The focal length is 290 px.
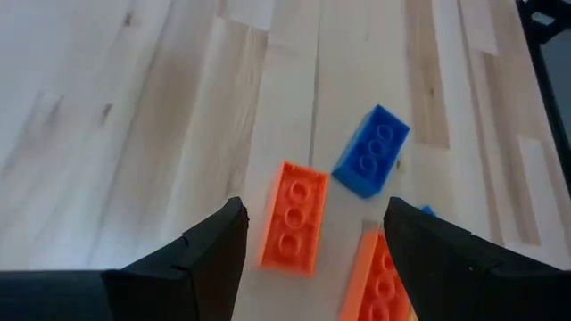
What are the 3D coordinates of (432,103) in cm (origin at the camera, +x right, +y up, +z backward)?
(13.6, 5.6, -27.2)

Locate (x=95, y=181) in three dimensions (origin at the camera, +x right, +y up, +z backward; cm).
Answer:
(-11.3, -1.1, -16.7)

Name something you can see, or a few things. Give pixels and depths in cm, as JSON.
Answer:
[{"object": "blue rectangular plastic block", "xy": [372, 149], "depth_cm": 21.2}, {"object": "orange rectangular plastic block", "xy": [293, 215], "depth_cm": 17.5}]

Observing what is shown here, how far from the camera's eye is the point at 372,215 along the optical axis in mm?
213

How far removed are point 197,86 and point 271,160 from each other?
0.075 metres

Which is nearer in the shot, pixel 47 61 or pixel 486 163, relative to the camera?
pixel 47 61

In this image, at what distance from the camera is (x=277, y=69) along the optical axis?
23.3cm

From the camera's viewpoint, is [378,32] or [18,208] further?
[378,32]

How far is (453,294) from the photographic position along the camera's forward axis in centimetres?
6.7

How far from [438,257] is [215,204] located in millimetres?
139

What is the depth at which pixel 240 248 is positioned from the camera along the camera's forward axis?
0.303 ft

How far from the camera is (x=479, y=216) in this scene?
243mm

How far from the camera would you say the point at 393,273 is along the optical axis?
0.181 meters

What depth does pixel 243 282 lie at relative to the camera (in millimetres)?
173

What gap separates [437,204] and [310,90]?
0.457 feet

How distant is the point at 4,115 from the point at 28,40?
0.054 m

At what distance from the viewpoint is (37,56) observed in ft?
0.593

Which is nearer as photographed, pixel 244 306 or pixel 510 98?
pixel 244 306
